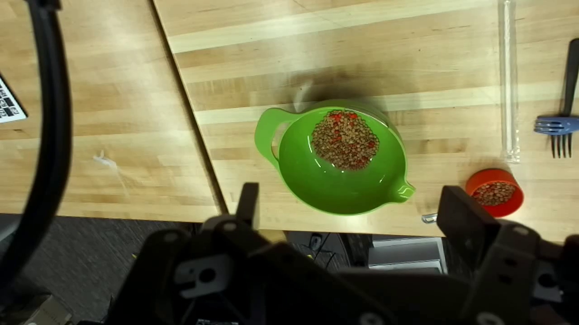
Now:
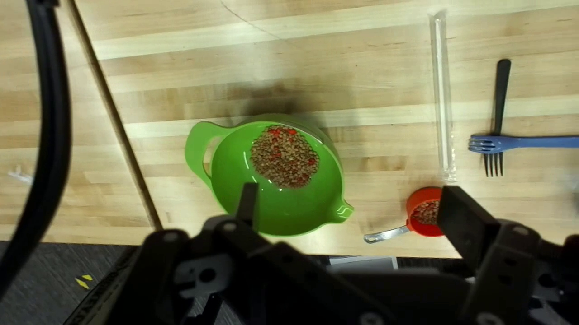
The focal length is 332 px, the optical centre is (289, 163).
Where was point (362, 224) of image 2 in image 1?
[419, 205]
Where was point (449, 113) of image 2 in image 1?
[515, 95]
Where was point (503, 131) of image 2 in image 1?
[573, 111]
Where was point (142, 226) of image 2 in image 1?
[207, 205]
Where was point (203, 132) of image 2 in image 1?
[272, 117]
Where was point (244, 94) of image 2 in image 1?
[306, 81]
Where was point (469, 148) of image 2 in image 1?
[535, 129]
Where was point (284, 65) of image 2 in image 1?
[347, 52]
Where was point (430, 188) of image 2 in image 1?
[491, 169]
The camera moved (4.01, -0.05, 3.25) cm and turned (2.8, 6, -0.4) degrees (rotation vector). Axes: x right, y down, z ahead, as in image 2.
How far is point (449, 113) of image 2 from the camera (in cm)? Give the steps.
Match in image 1: (515, 95)
Lens distortion: small
Without the rotation = (515, 95) rotated by (-2.8, -6, 0.4) degrees = (466, 117)
Shift in x = 466 - 449 = 17 px
Pixels from centre = 466 - 289 = 177 px
Depth = (focal length × move right - pixels from centre × move ahead) / shift = (332 × 4.01 - 177 × 3.25) / 17 = (1331.32 - 575.25) / 17 = 756.07 / 17 = 44.5 cm
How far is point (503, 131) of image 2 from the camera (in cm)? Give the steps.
Match in image 1: (573, 111)
Lens distortion: small
Without the rotation = (573, 111) rotated by (-2.8, -6, 0.4) degrees = (516, 133)
Shift in x = 516 - 503 = 13 px
Pixels from centre = 516 - 289 = 227 px
Depth = (focal length × move right - pixels from centre × move ahead) / shift = (332 × 4.01 - 227 × 3.25) / 13 = (1331.32 - 737.75) / 13 = 593.57 / 13 = 45.7 cm
